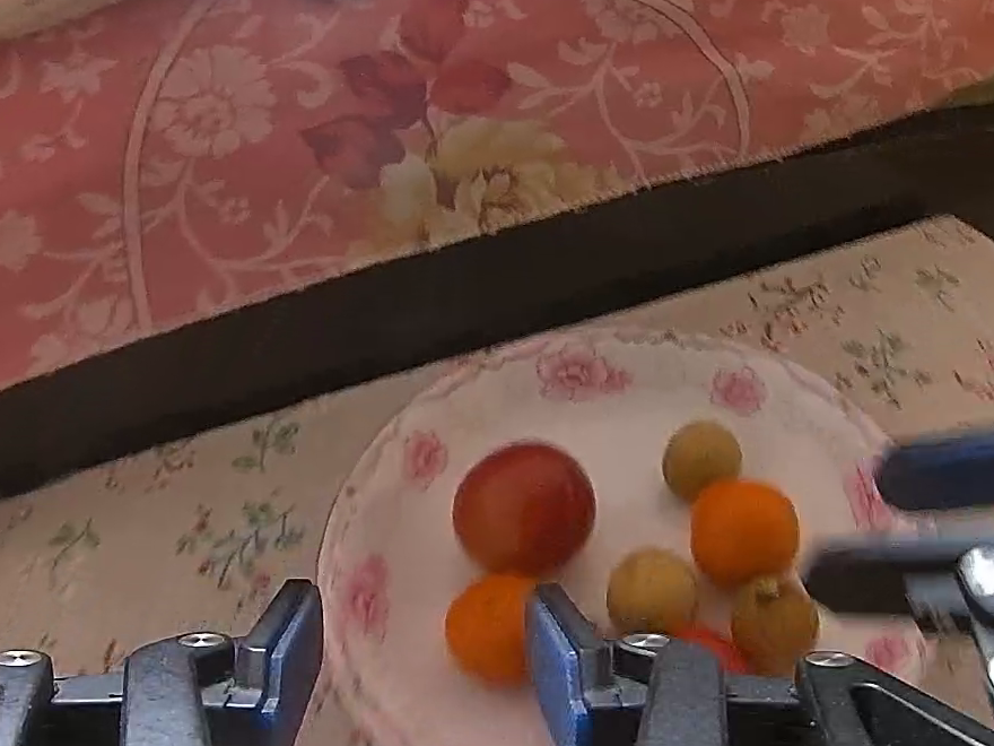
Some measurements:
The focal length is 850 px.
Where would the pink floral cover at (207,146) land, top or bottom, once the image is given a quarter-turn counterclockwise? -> bottom
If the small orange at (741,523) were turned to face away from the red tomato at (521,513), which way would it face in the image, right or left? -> right
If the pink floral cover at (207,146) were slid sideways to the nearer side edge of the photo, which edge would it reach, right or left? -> left
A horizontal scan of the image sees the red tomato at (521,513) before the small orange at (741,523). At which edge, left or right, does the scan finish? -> right
